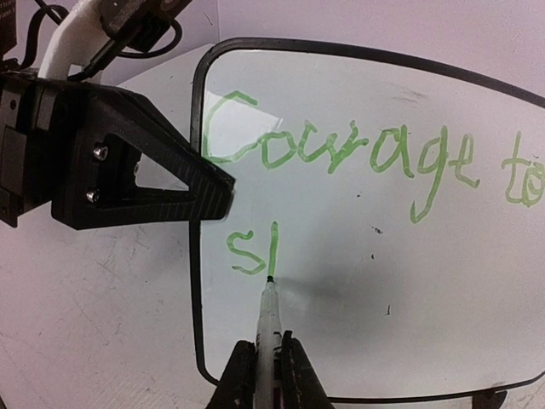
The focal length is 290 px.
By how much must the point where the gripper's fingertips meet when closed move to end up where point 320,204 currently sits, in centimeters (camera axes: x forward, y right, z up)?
(3.7, 2.3, 5.1)

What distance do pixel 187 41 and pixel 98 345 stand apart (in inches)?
27.09

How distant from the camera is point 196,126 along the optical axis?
0.127 meters

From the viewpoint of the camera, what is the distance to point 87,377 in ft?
0.617

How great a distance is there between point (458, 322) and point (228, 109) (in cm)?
17.0

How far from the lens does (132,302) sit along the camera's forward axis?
9.40 inches

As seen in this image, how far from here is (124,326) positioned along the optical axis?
0.223 m

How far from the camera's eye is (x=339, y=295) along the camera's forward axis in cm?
14.2

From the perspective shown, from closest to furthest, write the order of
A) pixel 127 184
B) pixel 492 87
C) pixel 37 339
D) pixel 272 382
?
pixel 272 382 → pixel 492 87 → pixel 127 184 → pixel 37 339

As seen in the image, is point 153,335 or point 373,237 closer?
point 373,237

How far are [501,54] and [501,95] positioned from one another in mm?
418

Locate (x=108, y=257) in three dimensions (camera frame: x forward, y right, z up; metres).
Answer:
(0.269, -0.161, -0.054)

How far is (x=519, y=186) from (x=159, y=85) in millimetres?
579

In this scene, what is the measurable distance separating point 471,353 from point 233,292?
6.28 inches

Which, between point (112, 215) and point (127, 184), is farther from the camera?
point (127, 184)

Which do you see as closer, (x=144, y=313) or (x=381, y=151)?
(x=381, y=151)

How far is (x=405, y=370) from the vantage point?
15.1 cm

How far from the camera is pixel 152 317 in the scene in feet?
0.757

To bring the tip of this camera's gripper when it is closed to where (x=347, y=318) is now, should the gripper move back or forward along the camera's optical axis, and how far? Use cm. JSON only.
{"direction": "forward", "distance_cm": 5.1}

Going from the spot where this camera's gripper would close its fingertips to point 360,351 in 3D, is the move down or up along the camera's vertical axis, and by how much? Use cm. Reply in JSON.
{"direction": "down", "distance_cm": 3.4}

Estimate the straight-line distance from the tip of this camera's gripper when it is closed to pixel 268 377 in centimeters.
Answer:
1.7

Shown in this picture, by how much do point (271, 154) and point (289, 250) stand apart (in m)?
0.046

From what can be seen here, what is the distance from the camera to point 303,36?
0.567 meters

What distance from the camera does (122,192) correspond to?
142 mm

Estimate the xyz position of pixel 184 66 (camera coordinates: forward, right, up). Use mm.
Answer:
(589, -181, 309)

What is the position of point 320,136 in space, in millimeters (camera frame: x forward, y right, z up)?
(124, 24, 29)

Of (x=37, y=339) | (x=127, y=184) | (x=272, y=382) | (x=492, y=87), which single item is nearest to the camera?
(x=272, y=382)
